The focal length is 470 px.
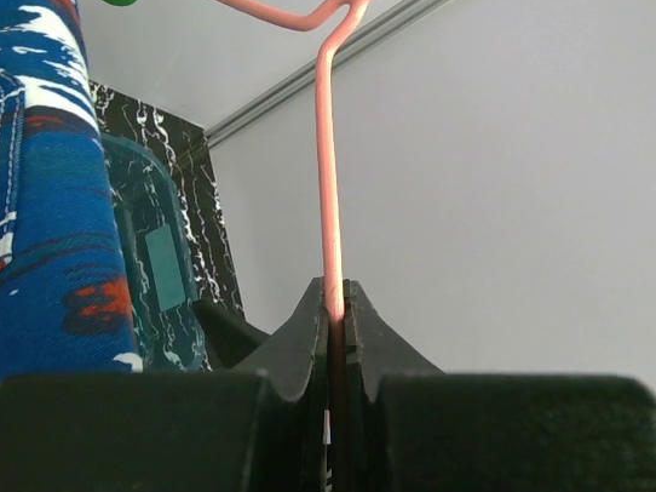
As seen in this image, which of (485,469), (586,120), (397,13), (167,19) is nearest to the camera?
(485,469)

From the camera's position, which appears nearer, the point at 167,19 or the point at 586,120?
the point at 586,120

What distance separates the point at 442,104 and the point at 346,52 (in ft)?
0.697

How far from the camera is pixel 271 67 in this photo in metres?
0.869

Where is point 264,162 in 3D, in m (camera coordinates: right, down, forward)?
(-0.125, -0.165, 0.938)

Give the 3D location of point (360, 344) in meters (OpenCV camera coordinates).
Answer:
(0.006, 0.019, 0.093)

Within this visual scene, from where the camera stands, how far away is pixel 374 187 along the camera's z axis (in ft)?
2.647

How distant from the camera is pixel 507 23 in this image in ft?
2.360

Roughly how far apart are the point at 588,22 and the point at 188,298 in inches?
27.74

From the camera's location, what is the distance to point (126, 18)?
0.691 metres

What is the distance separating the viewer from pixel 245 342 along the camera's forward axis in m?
0.263

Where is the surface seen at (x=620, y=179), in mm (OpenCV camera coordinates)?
(398, -90, 619)

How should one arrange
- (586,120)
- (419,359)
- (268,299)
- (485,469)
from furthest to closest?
(268,299) > (586,120) > (419,359) > (485,469)

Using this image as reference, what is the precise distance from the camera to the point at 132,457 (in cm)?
3.1

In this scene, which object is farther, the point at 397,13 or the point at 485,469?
the point at 397,13

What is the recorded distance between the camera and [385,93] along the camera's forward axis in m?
0.816

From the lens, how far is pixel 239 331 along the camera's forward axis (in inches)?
10.36

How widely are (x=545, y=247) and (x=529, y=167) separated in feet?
0.396

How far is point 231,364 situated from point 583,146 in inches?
23.47

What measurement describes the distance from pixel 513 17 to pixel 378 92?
0.808ft

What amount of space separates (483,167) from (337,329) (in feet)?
2.165

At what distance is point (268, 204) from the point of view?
0.920m
